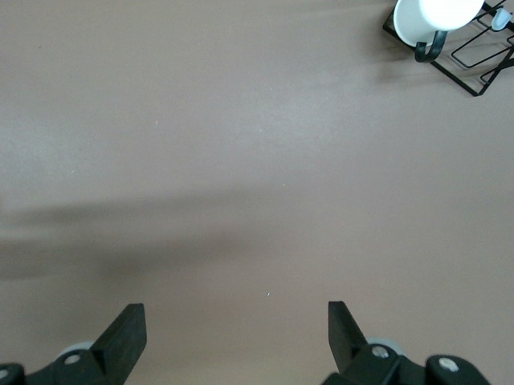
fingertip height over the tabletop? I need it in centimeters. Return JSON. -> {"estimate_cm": 43.4}
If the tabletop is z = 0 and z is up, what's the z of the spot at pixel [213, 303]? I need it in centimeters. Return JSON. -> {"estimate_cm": 0.0}
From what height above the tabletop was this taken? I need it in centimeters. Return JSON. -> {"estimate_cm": 58.8}
